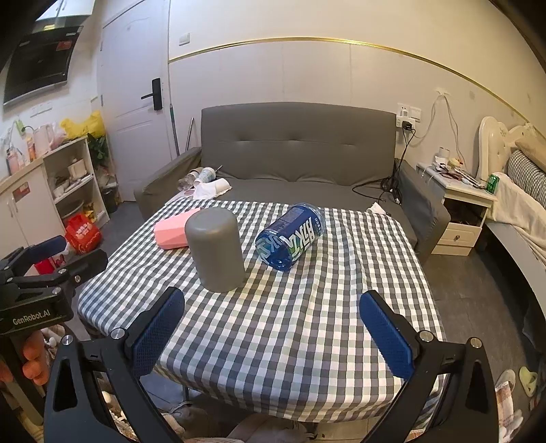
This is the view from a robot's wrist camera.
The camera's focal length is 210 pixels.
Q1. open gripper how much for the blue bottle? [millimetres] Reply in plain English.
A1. The real width of the blue bottle is roughly 60 mm.

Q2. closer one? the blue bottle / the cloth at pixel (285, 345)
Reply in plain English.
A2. The nearer to the camera, of the blue bottle and the cloth at pixel (285, 345), is the cloth.

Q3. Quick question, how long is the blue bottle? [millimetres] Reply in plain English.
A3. Physically, the blue bottle is about 119 mm in length.

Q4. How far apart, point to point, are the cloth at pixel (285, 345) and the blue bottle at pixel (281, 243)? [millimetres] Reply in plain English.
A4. A straight line from the cloth at pixel (285, 345) to the blue bottle at pixel (281, 243) would be 130 mm long.

